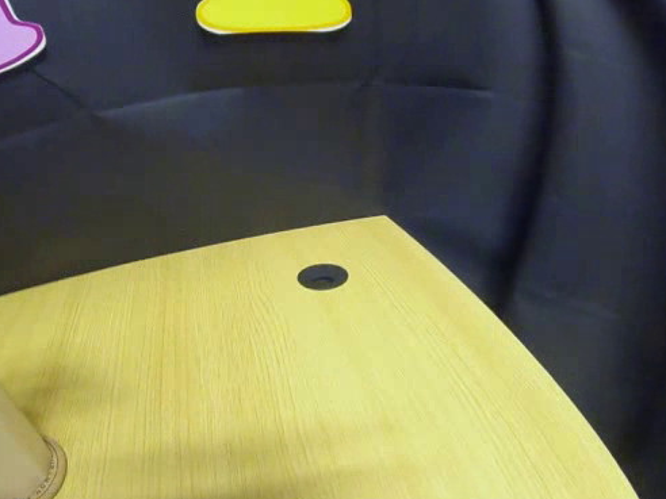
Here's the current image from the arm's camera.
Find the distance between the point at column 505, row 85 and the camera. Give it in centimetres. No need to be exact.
53 cm
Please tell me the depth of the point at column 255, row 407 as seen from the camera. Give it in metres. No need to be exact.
0.28 m
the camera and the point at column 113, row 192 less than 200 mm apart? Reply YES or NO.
NO
